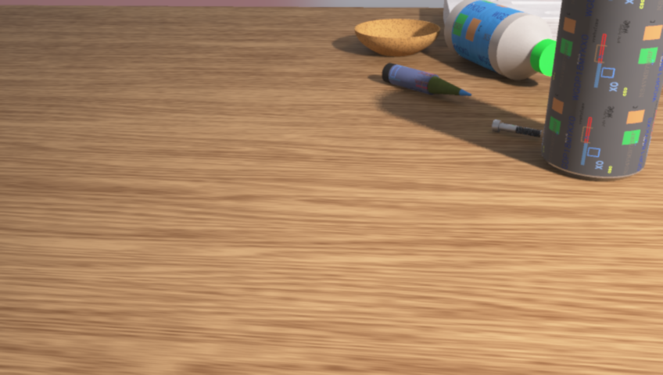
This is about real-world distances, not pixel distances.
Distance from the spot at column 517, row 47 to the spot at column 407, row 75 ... 100 millimeters
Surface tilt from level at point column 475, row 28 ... 66°
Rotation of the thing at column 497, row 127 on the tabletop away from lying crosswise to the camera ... 32°
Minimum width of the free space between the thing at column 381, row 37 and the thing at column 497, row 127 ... 199 millimeters
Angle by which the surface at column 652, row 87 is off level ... 90°
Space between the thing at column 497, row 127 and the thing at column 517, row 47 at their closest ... 100 millimeters
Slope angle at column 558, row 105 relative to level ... 90°
